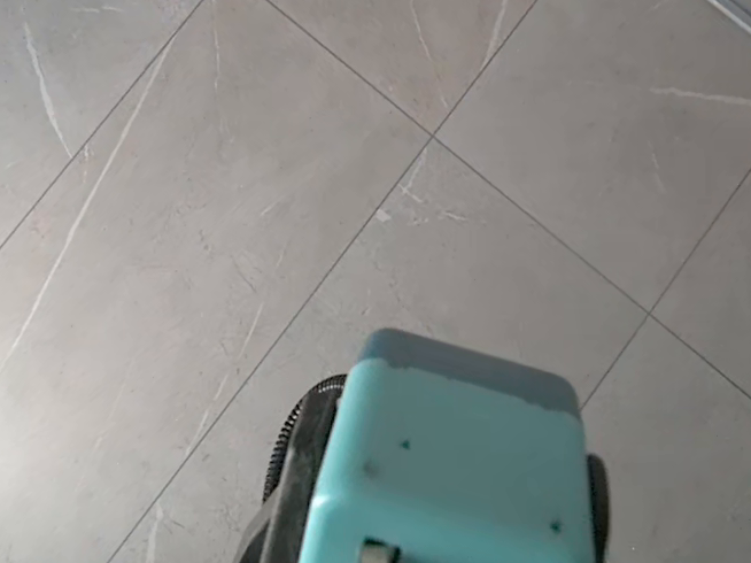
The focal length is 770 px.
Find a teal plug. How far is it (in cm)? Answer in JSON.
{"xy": [451, 477], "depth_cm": 10.9}
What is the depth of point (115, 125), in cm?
71.8
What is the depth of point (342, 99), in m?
0.721
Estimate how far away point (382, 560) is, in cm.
10.5
